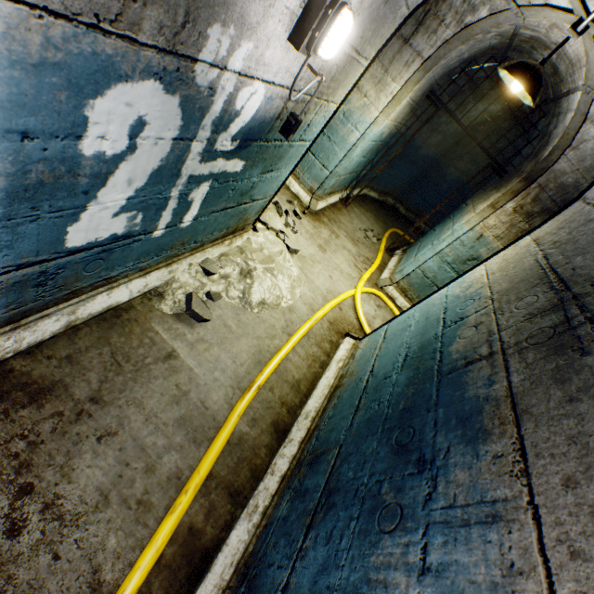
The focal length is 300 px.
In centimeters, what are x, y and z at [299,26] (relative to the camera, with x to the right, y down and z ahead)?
(1, -116, 127)

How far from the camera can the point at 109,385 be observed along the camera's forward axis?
69.4 inches

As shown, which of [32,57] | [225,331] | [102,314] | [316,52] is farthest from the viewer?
[225,331]

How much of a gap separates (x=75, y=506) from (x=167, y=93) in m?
1.86

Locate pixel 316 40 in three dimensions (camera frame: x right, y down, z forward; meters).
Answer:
(0.09, -1.11, 1.29)

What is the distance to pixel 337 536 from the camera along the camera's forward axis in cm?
121

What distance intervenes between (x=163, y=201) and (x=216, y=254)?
120 cm

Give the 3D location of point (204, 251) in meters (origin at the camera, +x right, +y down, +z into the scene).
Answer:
(-0.83, -0.40, 2.67)

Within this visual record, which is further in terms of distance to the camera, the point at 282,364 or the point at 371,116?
the point at 371,116

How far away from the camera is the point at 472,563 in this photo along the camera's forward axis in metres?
0.78

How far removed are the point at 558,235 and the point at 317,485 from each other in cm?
206

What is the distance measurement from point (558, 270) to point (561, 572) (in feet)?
4.58

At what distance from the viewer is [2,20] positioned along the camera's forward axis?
2.11 feet

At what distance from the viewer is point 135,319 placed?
81.6 inches

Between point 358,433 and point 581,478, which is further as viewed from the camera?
point 358,433

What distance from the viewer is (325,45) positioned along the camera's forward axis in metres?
1.30

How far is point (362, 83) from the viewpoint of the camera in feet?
12.4

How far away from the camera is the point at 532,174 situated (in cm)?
346

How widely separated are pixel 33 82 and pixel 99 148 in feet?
1.00

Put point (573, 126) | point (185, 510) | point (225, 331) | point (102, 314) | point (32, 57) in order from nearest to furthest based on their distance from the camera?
point (32, 57), point (185, 510), point (102, 314), point (225, 331), point (573, 126)

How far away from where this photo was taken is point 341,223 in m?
5.25

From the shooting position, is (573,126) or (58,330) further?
(573,126)

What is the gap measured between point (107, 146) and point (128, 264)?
0.96 meters
